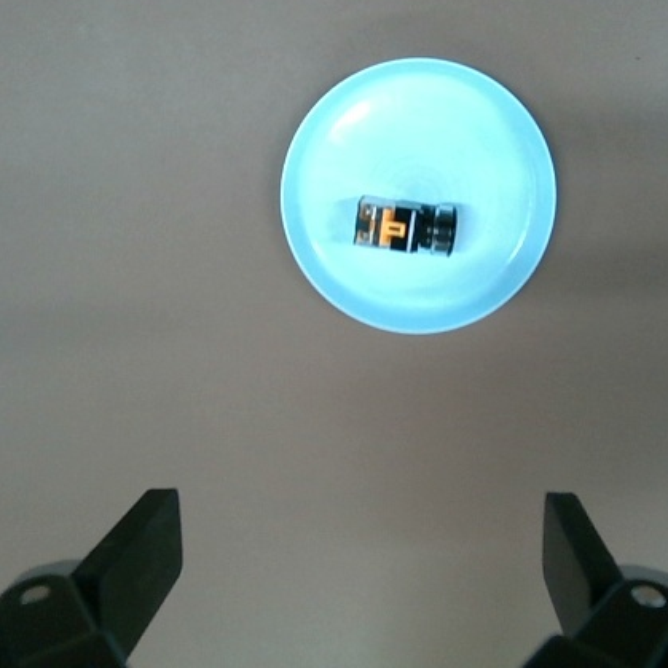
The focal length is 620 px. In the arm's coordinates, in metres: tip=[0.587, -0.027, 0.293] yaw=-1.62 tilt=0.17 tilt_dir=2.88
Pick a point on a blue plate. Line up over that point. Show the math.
Blue plate: at (412, 129)
Spot straight below the gripper: (399, 275)
Offset right in the image ~ 0.011 m
Offset up in the image ~ 0.102 m
Image right, in the arm's axes = (cos(yaw), sin(yaw)) = (cos(-1.62), sin(-1.62)) = (-0.049, -0.999)
Image up, in the arm's axes = (-sin(yaw), cos(yaw)) = (0.999, -0.049)
Move = offset right * image right + offset up * image up = 0.011 * (-0.049, -0.999) + 0.102 * (0.999, -0.049) = (0.101, -0.016) m
New position = tip + move = (0.587, -0.027) + (0.101, -0.016) = (0.688, -0.043) m
Length of the move = sqrt(0.101**2 + (-0.016)**2) = 0.102 m
Lined up already (within 0.02 m)? 0.102 >= 0.02, so no
